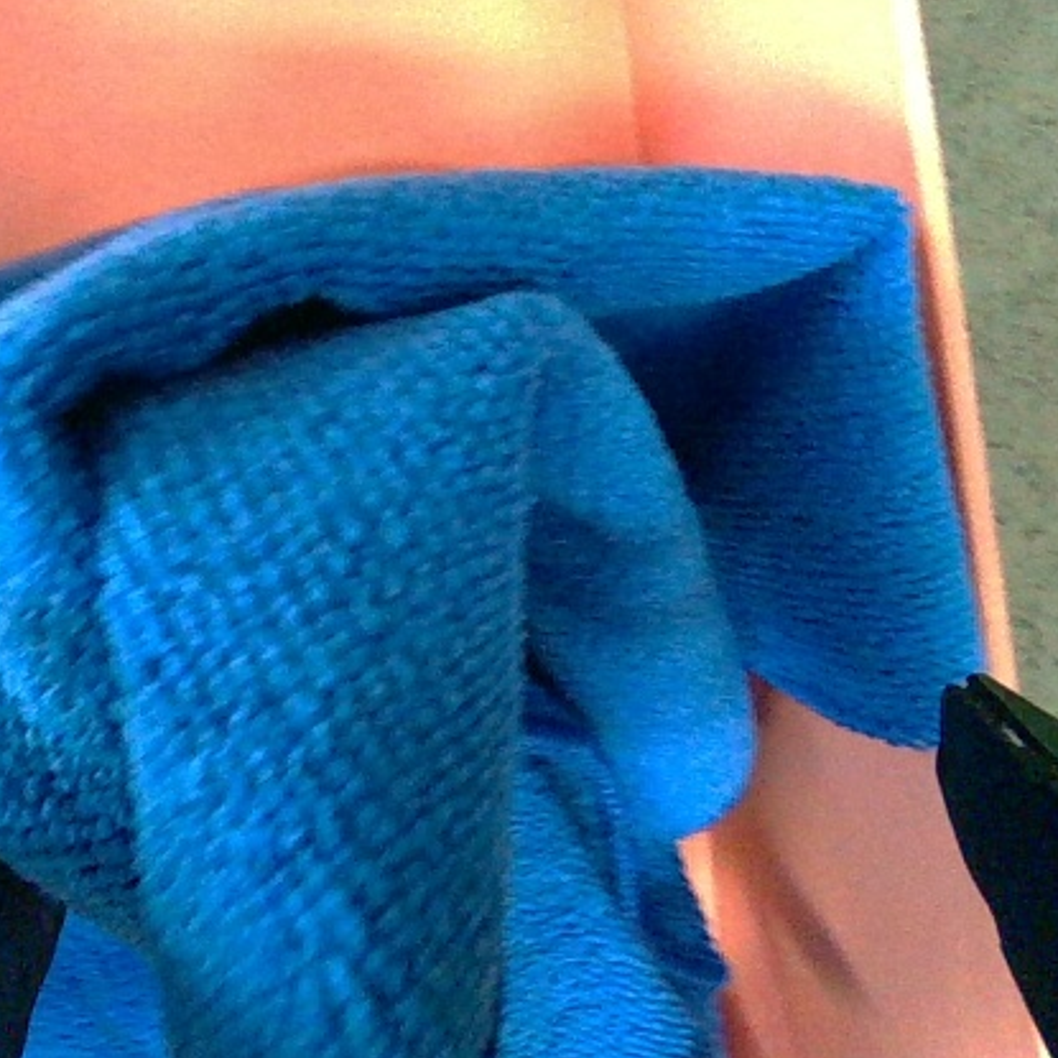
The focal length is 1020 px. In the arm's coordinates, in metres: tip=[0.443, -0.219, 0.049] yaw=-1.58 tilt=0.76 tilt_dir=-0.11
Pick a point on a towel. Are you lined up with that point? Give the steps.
Towel: at (365, 615)
Spot straight below the gripper: (396, 707)
Gap right in the image ≈ -0.014 m
Gap up in the image ≈ 0.005 m
Image right, in the arm's axes = (cos(yaw), sin(yaw)) = (cos(-1.58), sin(-1.58)) = (-0.009, -1.000)
Image up, in the arm's axes = (-sin(yaw), cos(yaw)) = (1.000, -0.009)
Move = gap right × image right + gap up × image up = -0.014 × (-0.009, -1.000) + 0.005 × (1.000, -0.009) = (0.005, 0.014) m
Target = tip + move = (0.443, -0.219) + (0.005, 0.014) = (0.448, -0.205) m
Distance to move = √(0.005² + 0.014²) = 0.015 m
Lined up (within 0.02 m)? 0.015 < 0.02, so yes
